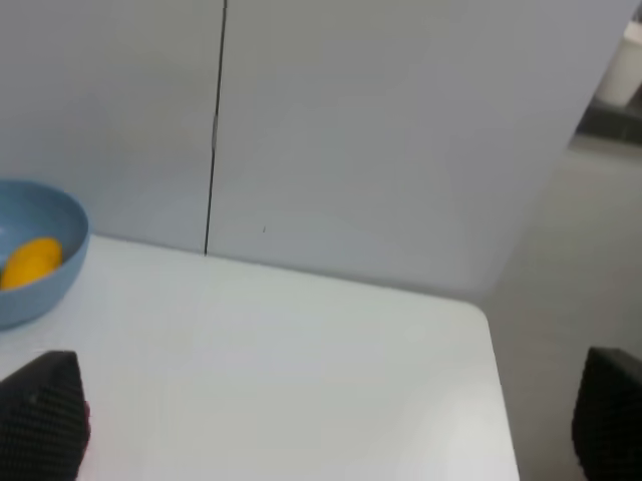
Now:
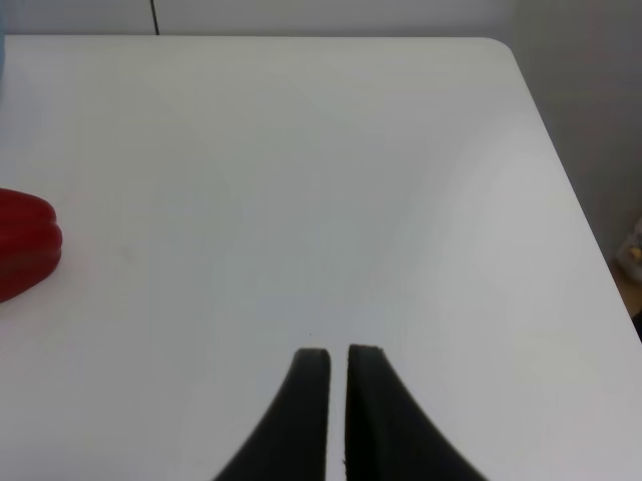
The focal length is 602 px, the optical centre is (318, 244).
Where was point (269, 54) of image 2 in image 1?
[289, 286]
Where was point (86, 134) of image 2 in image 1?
[129, 336]
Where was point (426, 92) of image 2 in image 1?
[409, 347]
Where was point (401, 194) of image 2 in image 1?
[370, 442]
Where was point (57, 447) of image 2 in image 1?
out of view
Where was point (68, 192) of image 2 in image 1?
[103, 388]
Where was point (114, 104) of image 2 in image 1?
[157, 311]
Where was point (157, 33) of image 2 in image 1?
[205, 253]
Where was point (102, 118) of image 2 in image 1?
[145, 323]
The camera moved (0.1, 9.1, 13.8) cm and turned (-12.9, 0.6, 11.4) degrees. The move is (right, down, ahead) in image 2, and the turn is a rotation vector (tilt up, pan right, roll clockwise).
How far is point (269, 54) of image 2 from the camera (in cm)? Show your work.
Same point in image 1: (289, 286)
Lens distortion: small
With the camera's turn undone = (289, 286) rotated by (12.9, -0.6, -11.4) degrees = (278, 156)
Shift in y = 156 − 54 = 102 px
Pixels from centre = 156 − 244 = -88 px
Depth = (focal length × move down − pixels from centre × move ahead) ÷ shift = (602 × 9.1 − (-88) × 13.8) ÷ 102 = (5478.2 − (-1214.4)) ÷ 102 = 6692.6 ÷ 102 = 65.6 cm
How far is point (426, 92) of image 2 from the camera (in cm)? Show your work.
Same point in image 1: (409, 347)
Lens distortion: small
With the camera's turn undone = (409, 347) rotated by (12.9, -0.6, -11.4) degrees = (407, 192)
Shift in y = 192 − 92 = 100 px
Pixels from centre = 192 − 244 = -52 px
Depth = (focal length × move down − pixels from centre × move ahead) ÷ shift = (602 × 9.1 − (-52) × 13.8) ÷ 100 = (5478.2 − (-717.6)) ÷ 100 = 6195.8 ÷ 100 = 62.0 cm
